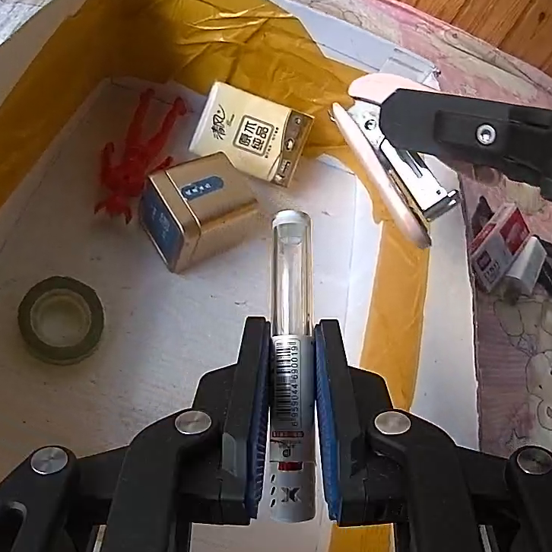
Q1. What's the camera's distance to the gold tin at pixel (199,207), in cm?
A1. About 25.2 centimeters

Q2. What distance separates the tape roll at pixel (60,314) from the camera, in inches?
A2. About 8.9 inches

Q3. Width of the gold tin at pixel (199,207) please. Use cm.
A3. About 6.8 centimeters

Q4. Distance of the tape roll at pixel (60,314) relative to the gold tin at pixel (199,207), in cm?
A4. About 9.7 centimeters

